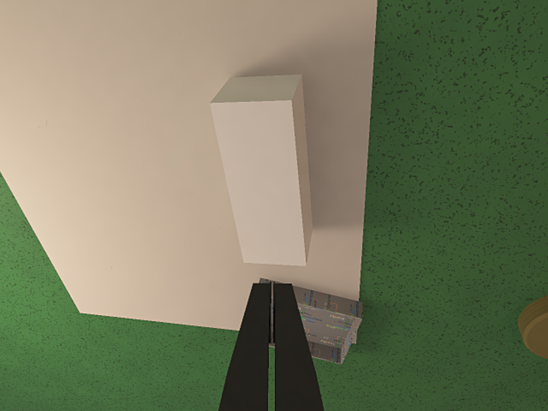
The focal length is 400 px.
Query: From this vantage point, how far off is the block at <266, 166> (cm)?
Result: Looks like 31.8 cm.
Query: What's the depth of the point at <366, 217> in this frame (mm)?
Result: The depth is 399 mm.
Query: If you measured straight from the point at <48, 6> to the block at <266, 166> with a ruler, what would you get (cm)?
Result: My estimate is 22.3 cm.
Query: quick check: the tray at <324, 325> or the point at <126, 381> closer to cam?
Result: That would be the tray at <324, 325>.
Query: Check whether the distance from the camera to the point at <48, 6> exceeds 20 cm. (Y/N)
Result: Y.
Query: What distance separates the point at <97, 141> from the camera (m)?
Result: Maybe 0.404 m.
